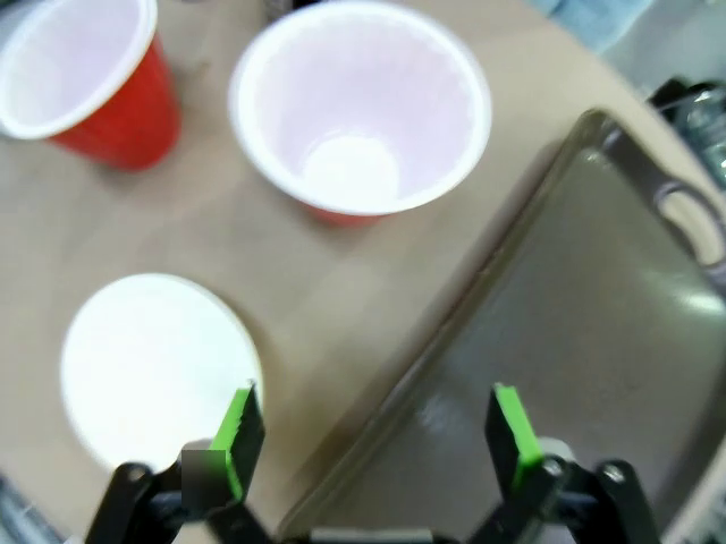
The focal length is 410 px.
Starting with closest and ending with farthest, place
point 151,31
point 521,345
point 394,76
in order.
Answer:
point 151,31 < point 394,76 < point 521,345

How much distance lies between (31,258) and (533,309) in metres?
0.348

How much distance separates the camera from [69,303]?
0.740 ft

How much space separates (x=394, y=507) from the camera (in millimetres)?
231

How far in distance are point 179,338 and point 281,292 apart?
2.79 inches

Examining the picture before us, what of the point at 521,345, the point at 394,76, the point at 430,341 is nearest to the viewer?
the point at 394,76

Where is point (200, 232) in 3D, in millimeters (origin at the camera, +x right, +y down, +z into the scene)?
(-100, -29, 238)

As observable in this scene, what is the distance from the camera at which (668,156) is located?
278mm

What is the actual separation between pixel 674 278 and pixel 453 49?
25.4cm

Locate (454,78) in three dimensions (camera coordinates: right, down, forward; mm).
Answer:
(38, -84, 155)

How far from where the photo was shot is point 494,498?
237 mm

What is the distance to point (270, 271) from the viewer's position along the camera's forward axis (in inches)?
9.44

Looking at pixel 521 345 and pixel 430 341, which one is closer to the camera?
pixel 430 341

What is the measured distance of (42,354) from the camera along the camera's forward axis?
0.220 meters

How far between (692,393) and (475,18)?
0.354m

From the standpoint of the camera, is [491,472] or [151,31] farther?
[491,472]

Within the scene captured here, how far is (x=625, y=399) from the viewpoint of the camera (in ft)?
0.815

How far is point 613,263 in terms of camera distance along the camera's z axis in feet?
0.842

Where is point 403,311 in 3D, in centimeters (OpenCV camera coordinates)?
(2.4, 1.8, 24.5)

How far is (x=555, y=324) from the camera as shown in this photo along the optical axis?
9.77 inches

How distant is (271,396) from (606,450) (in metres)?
0.238

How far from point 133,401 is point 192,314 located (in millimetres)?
58

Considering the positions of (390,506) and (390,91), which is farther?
(390,506)
